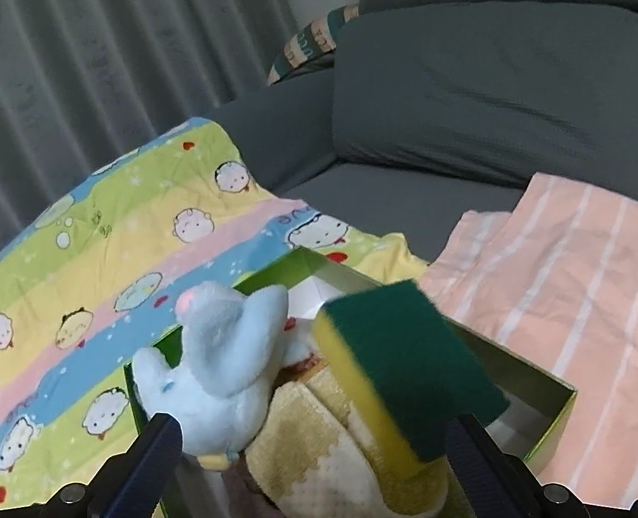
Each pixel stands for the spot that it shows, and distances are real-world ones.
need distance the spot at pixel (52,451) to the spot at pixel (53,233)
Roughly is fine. roughly 446 millimeters
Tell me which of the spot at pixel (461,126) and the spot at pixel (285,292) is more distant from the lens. The spot at pixel (461,126), I'd say.
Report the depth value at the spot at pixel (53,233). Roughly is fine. 597 millimeters or so.
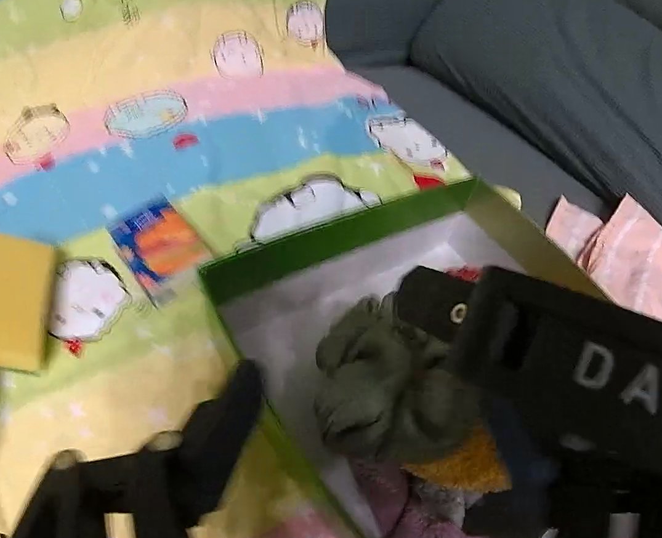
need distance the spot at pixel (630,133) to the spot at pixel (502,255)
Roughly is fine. roughly 404 millimeters
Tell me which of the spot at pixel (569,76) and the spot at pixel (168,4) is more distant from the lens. The spot at pixel (569,76), I'd say.
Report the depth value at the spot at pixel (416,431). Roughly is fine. 129 millimeters or so.
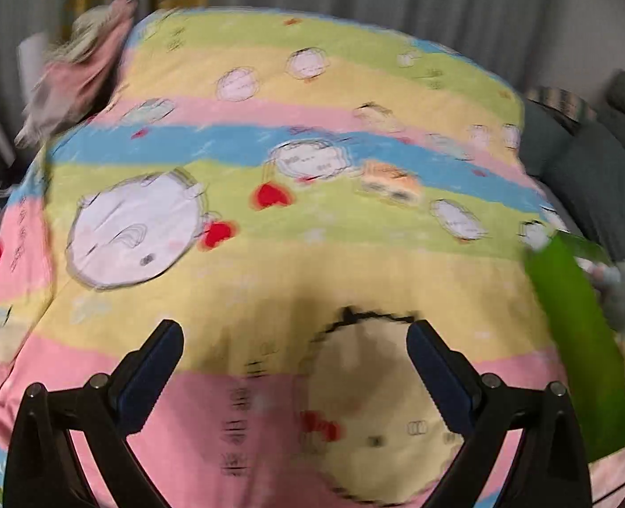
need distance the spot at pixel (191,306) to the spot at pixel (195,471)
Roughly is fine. roughly 117 millimeters
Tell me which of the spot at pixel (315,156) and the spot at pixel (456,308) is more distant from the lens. The spot at pixel (315,156), I'd say.
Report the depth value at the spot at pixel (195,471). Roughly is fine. 107 millimeters or so.
